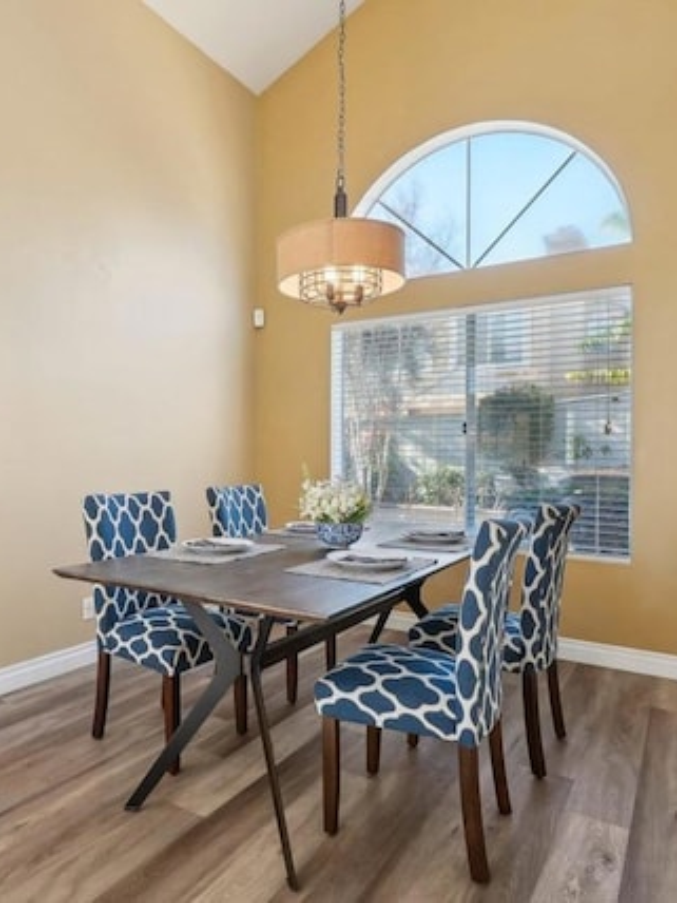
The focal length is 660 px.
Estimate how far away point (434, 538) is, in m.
2.961
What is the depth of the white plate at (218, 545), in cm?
269.9
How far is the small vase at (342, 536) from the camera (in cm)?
279.3
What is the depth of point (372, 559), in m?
2.368
